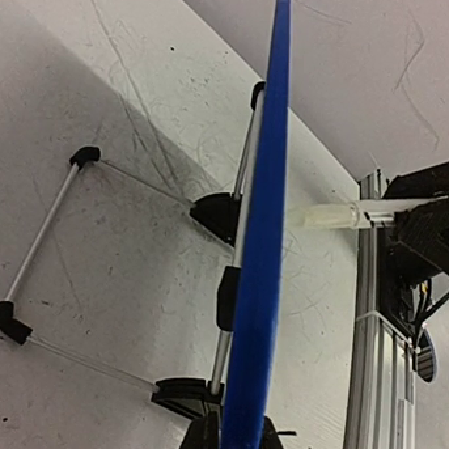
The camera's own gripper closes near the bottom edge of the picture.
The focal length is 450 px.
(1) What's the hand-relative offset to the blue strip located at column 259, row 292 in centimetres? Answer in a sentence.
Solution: 0.3 centimeters to the right, 5.0 centimeters up and 1.2 centimeters back to get there.
